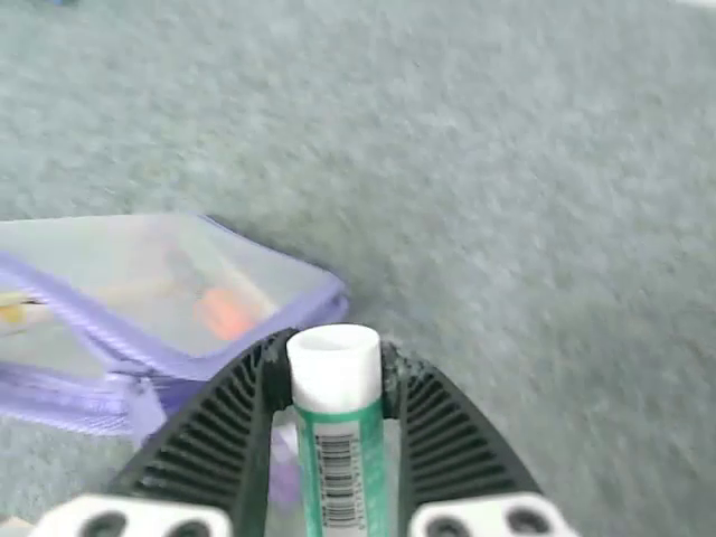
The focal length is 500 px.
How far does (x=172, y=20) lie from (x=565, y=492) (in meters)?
0.47

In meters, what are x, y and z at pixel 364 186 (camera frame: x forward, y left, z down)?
(0.365, 0.004, -0.060)

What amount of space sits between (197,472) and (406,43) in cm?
39.5

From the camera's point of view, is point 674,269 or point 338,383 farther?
point 674,269

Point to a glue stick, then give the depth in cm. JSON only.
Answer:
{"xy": [336, 431], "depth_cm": 11.2}

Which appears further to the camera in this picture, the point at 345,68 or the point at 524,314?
the point at 345,68

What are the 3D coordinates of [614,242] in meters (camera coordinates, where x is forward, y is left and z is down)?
(0.330, -0.160, -0.018)

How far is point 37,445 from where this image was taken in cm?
31.8

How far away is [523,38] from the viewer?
40.0cm

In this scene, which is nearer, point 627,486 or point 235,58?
point 627,486

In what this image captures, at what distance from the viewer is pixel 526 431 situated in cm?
29.2

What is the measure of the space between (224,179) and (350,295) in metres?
0.14

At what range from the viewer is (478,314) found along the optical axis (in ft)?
1.05

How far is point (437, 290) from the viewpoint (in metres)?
0.33

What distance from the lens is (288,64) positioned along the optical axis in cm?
41.5

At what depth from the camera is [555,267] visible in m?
0.33

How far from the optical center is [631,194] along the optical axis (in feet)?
1.12

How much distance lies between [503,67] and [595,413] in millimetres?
260
